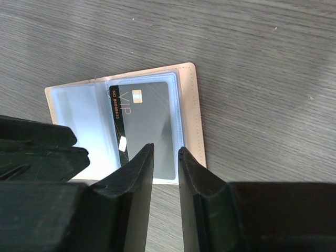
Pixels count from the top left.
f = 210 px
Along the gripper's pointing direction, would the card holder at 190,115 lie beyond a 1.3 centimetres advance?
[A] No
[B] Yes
B
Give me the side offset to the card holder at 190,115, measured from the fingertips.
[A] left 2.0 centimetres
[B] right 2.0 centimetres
B
